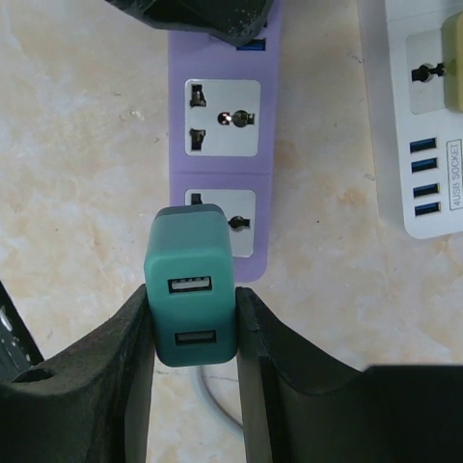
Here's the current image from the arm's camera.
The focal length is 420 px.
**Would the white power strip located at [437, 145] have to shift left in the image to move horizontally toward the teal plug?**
yes

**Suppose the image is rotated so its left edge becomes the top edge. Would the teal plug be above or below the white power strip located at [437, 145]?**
above

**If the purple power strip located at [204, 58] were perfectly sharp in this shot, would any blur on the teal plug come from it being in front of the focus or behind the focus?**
in front of the focus

